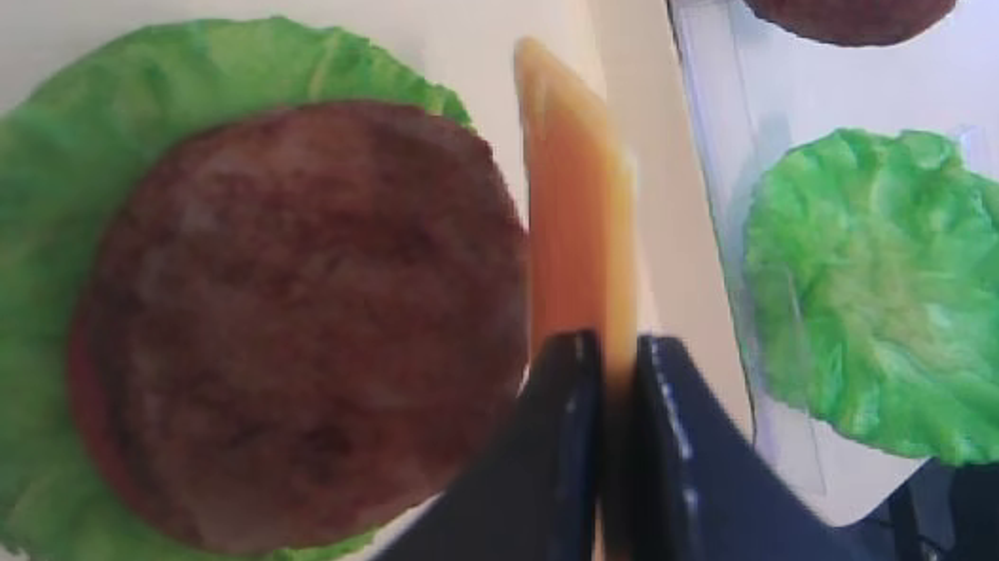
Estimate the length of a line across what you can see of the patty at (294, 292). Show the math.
True size ≈ 8.7 cm
Edge pixels: (272, 112), (326, 543)
Apparent size = √((326 − 272)² + (543 − 112)²) = 434 px
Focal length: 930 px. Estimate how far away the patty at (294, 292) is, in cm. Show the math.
Depth = focal length × true size / apparent size = 930 × 8.7 / 434 = 18.6 cm
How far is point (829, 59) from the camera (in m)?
0.362
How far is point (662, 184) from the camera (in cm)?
28.7
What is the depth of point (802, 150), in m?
0.316
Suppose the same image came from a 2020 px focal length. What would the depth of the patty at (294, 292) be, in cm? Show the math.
Depth = focal length × true size / apparent size = 2020 × 8.7 / 434 = 40.5 cm
